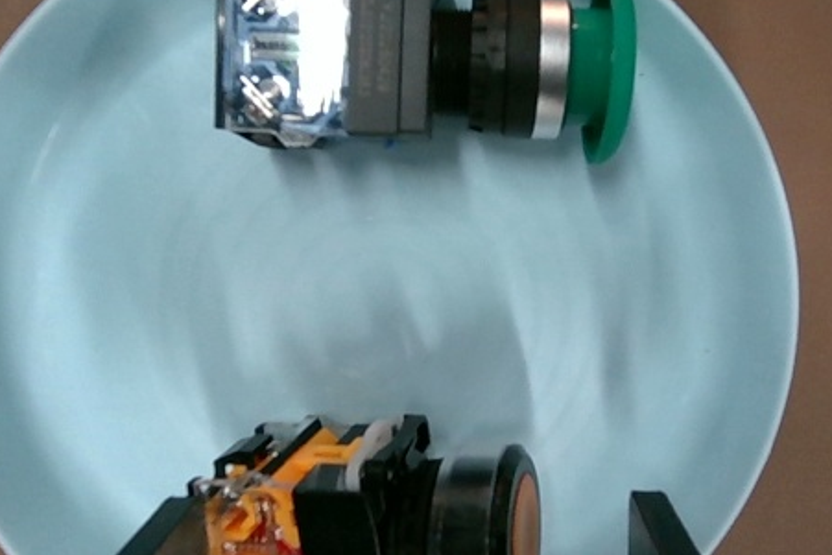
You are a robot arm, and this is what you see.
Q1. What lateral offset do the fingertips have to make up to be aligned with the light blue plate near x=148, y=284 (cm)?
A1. Left 6.3 centimetres.

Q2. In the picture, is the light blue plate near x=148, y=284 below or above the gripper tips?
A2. Above.

